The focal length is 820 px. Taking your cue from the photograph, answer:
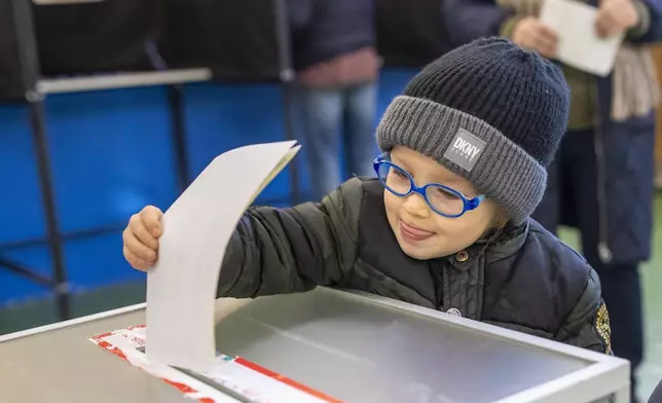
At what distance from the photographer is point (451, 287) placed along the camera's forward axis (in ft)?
3.18

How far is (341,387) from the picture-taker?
637mm

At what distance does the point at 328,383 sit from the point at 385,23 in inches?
116

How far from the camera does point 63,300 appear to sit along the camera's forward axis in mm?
2561

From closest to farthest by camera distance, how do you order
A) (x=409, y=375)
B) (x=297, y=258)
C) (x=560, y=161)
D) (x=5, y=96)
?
(x=409, y=375) < (x=297, y=258) < (x=560, y=161) < (x=5, y=96)

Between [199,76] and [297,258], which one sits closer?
[297,258]

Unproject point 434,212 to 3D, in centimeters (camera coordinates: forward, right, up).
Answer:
(89, 11, -1)

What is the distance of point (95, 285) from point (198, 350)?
8.54 ft

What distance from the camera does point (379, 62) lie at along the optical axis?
11.5ft

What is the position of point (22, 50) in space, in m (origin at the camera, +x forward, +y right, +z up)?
(2.40, -0.90, 0.44)

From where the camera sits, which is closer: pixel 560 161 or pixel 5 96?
pixel 560 161

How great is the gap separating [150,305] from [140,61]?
2590 mm

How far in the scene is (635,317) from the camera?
1846mm

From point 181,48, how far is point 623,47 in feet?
6.17

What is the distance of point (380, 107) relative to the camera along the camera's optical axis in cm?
367

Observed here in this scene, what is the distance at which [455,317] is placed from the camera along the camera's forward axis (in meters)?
0.79

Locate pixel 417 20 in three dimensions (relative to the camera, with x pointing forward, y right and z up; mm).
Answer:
(3340, 353, 738)

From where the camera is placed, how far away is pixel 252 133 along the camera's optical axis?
342 cm

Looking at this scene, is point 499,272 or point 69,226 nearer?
point 499,272

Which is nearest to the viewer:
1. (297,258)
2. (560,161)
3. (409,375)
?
(409,375)

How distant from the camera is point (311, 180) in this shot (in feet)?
9.78

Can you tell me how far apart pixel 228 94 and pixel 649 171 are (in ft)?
6.38

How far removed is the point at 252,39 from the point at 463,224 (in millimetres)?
2030
